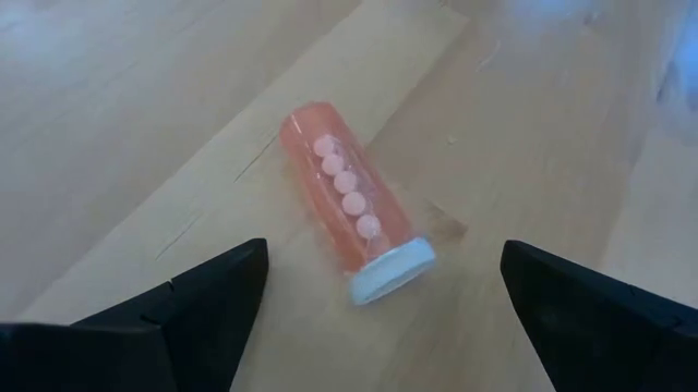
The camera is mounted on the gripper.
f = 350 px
The distance of the white cap at (x=389, y=271) from the surface at (x=477, y=266) is about 3.7 centimetres.
The estimated distance from the surface at (x=205, y=266) to the pink medicine bottle at (x=349, y=212) is 4.9 centimetres.
The pink medicine bottle at (x=349, y=212) lies at roughly 11.8 centimetres from the camera.
Between the surface at (x=680, y=218) and the white cap at (x=389, y=271), the one that comes first in depth is the white cap at (x=389, y=271).
Between the surface at (x=205, y=266) and the surface at (x=654, y=351), the greater distance from the camera belongs to the surface at (x=205, y=266).
